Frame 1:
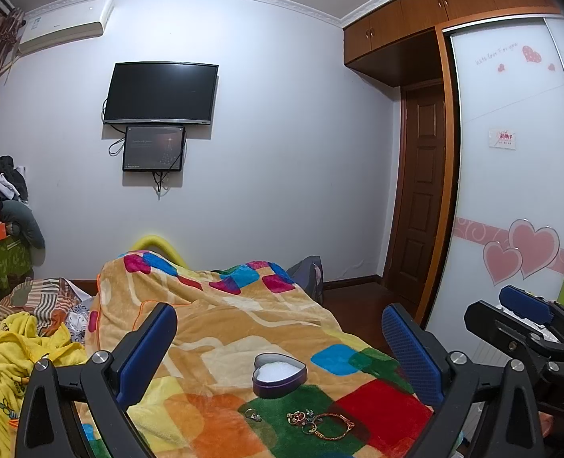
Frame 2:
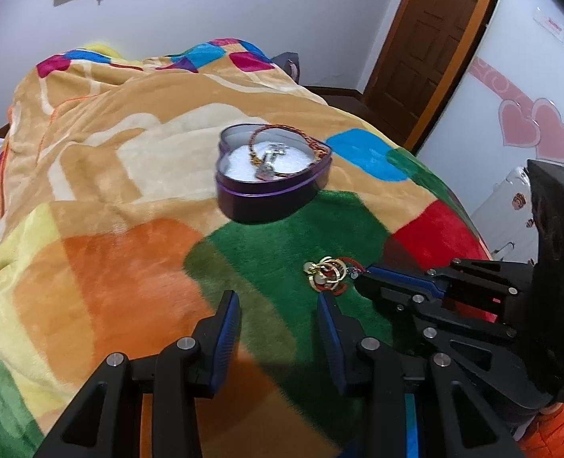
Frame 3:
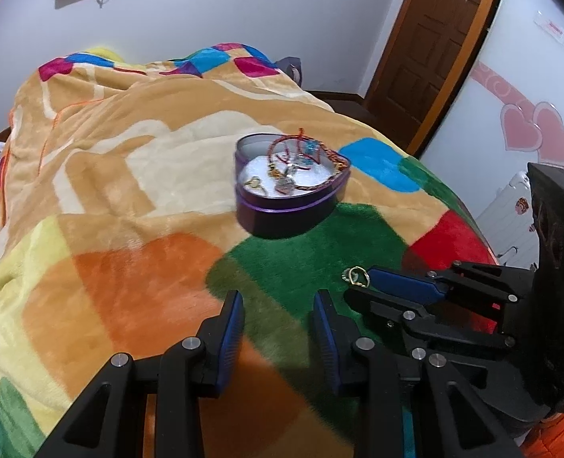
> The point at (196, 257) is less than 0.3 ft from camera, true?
No.
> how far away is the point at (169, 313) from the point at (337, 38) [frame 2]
7 ft.
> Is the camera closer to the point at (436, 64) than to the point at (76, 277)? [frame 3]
No.
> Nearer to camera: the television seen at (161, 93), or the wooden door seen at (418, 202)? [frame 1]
The television.
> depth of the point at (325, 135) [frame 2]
1 ft.
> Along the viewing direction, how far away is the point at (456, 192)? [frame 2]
3 ft.
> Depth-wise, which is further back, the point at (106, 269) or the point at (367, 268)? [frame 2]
The point at (367, 268).
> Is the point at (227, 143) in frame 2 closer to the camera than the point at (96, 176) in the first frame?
Yes.
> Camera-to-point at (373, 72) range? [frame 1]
6 ft.
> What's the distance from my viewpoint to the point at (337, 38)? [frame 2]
5 ft.
